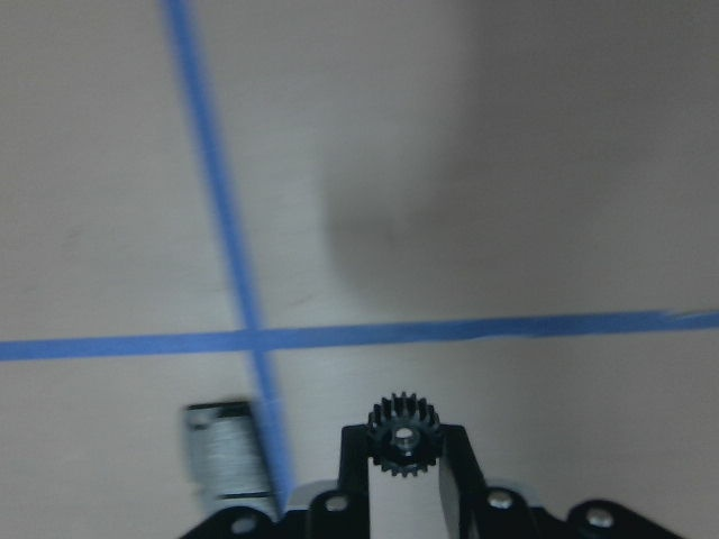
Depth-wise, the small black bearing gear at 402,432 or the spot at 524,28: which comes first?

small black bearing gear at 402,432

which is nearer, the spot at 646,405 or the spot at 29,503

spot at 646,405

the depth at the spot at 20,305? (in cm) Just the number.

23.5

farther from camera: the spot at 464,483 or the spot at 238,124?

spot at 238,124

What distance separates the spot at 239,345 from the camera? (in cm) Just the number.

23.5

